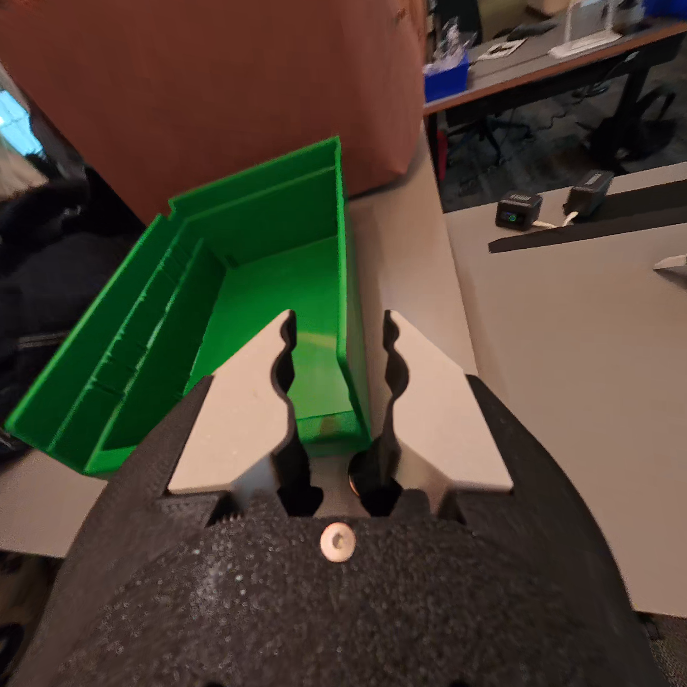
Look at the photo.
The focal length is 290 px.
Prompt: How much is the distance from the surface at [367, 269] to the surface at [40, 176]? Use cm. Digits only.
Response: 473.6

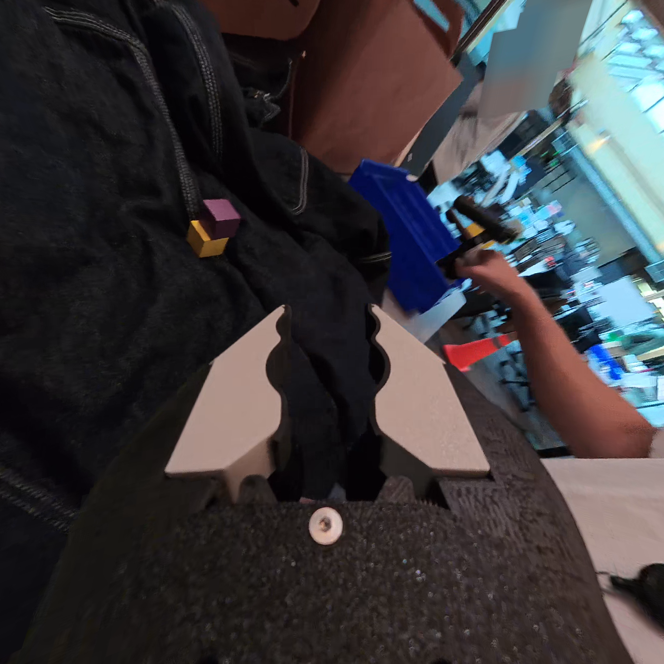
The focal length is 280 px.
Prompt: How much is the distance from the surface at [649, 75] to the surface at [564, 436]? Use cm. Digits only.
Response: 636.7

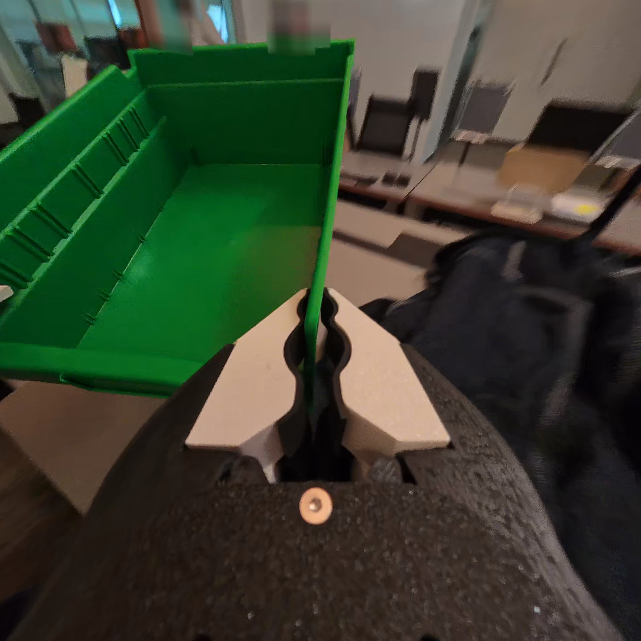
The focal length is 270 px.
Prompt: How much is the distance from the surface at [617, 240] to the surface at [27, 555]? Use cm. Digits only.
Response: 283.6

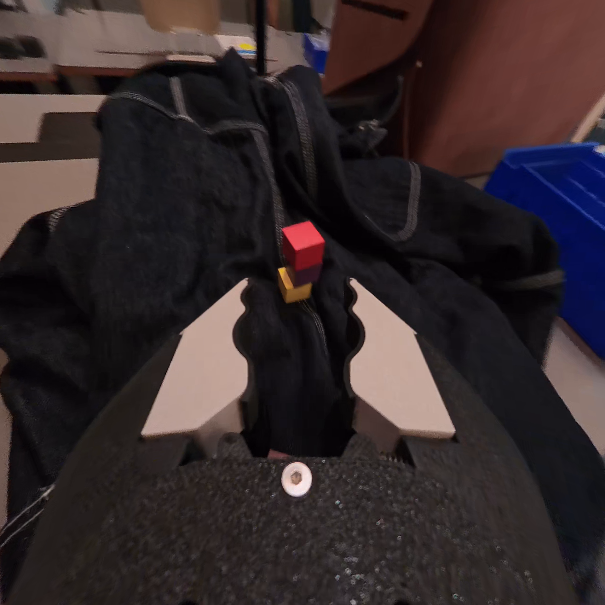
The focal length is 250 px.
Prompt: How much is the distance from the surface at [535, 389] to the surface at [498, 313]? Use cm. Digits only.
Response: 7.1

